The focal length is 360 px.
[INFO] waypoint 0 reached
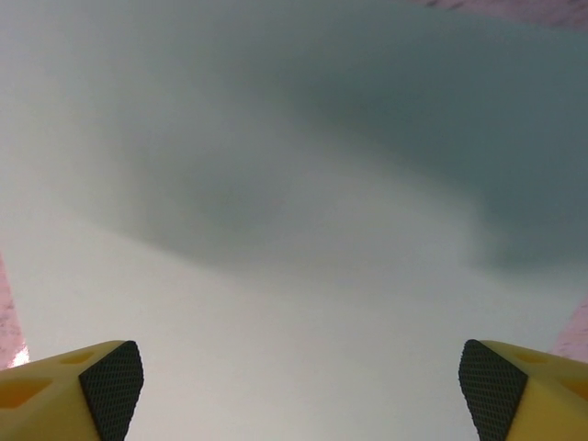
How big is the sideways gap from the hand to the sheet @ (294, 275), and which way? 2 millimeters left.
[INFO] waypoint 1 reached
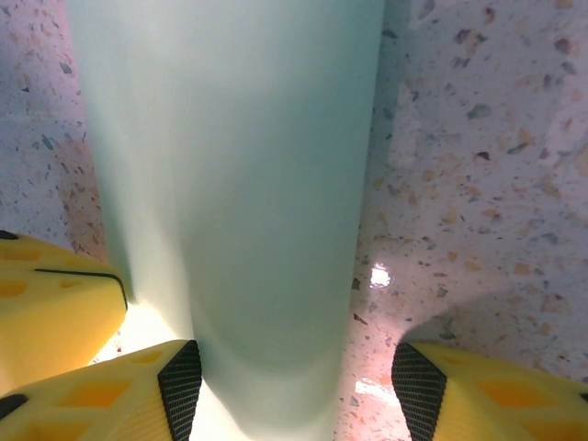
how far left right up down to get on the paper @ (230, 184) 16 millimeters left, 45 millimeters up.
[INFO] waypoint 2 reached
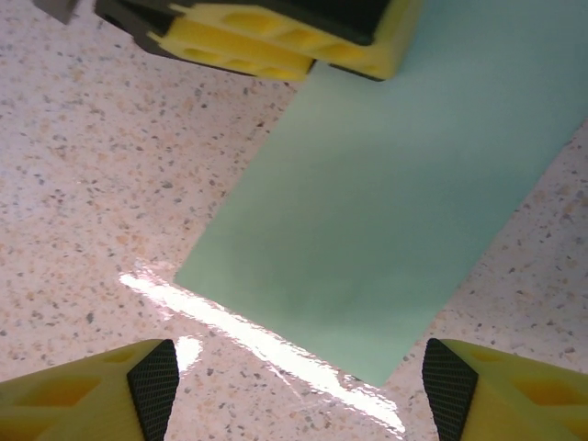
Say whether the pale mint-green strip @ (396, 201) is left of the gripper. No.
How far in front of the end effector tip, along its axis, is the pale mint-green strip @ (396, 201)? About 66 millimeters.
